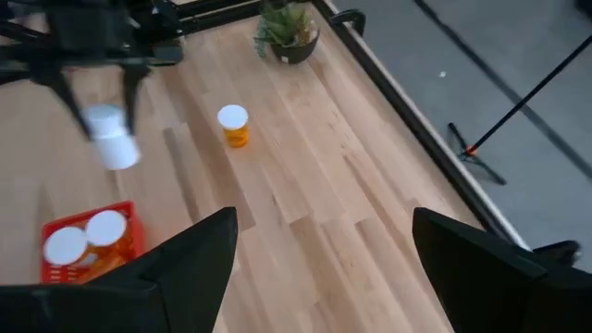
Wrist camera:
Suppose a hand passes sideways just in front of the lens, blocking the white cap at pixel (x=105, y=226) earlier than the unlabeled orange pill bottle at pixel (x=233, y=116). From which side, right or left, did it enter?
Left.

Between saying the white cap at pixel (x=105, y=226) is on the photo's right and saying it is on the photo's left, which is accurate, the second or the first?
The second.

